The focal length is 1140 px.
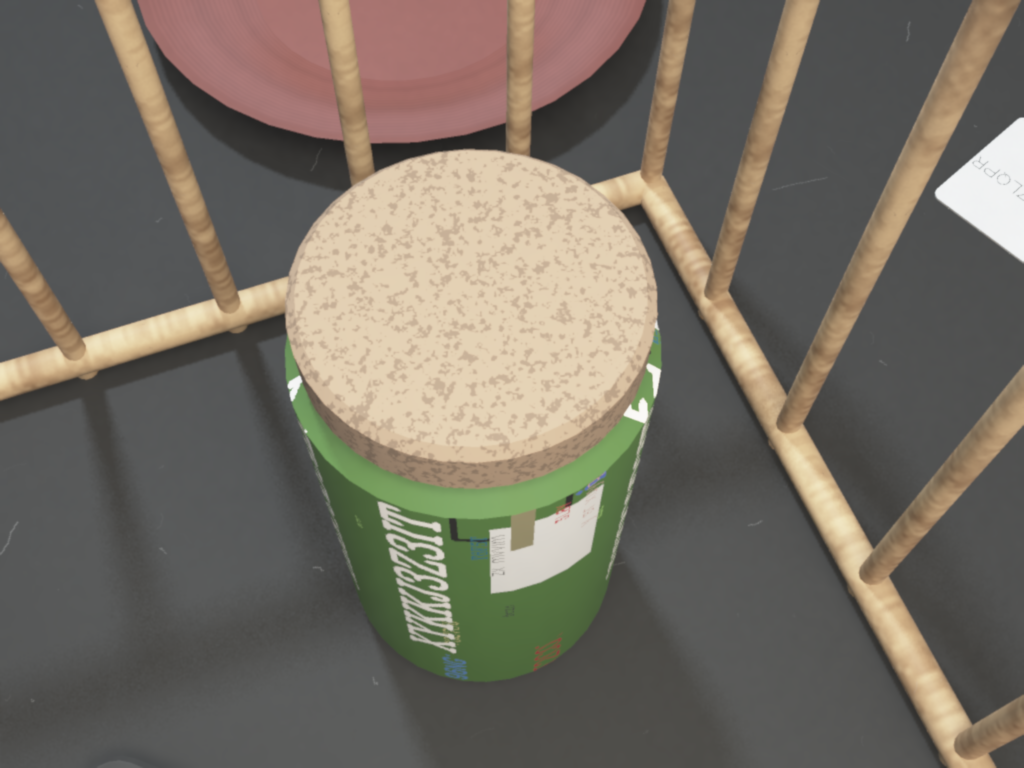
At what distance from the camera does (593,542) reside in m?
0.25

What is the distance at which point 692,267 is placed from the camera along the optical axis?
0.37 m

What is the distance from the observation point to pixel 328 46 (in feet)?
0.93

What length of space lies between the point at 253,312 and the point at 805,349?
0.18 metres

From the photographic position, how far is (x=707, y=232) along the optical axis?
1.282 feet

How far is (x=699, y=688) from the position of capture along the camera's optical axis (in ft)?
1.04

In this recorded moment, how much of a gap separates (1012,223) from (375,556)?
0.876 ft

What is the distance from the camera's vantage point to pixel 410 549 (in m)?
0.23

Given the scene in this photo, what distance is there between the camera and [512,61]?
0.31m

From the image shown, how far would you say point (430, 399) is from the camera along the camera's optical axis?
196mm

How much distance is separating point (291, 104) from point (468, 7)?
0.280 ft

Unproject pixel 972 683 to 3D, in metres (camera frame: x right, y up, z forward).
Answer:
(0.128, -0.083, 0.317)

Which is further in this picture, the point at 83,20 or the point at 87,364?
the point at 83,20

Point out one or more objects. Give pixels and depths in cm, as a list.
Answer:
- jar (475, 400): 19.6 cm

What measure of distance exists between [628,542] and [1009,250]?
171 millimetres

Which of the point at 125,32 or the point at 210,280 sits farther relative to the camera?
the point at 210,280

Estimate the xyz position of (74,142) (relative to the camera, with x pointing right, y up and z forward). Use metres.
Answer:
(-0.156, 0.086, 0.407)

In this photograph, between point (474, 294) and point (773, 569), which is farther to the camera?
point (773, 569)
